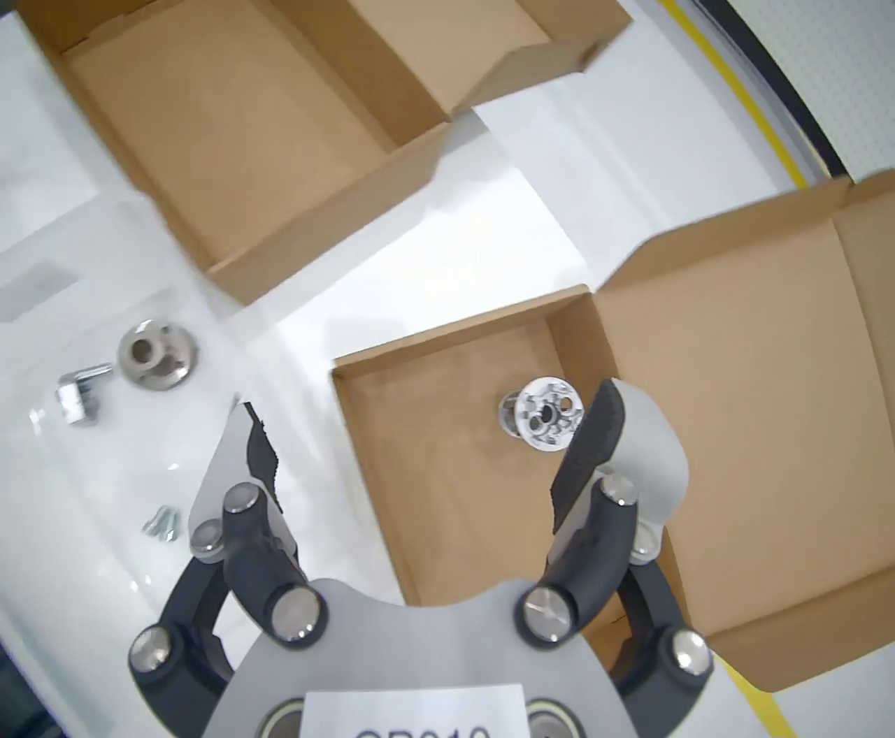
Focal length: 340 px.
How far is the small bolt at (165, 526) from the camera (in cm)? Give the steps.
Physical size: about 2.7 cm
Edges: (155, 538), (179, 511)
Size in the image = sqrt((179 - 155)^2 + (538 - 511)^2) = 36 px
Depth = focal length * physical size / size in the image = 340 * 2.7 / 36 = 25.5 cm
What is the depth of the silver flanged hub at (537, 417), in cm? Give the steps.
Physical size: about 5.7 cm
Edges: (524, 441), (559, 378)
Size in the image = sqrt((559 - 524)^2 + (441 - 378)^2) = 72 px
Depth = focal length * physical size / size in the image = 340 * 5.7 / 72 = 26.9 cm
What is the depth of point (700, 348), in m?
0.256
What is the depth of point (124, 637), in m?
0.244
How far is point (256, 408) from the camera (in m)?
0.276
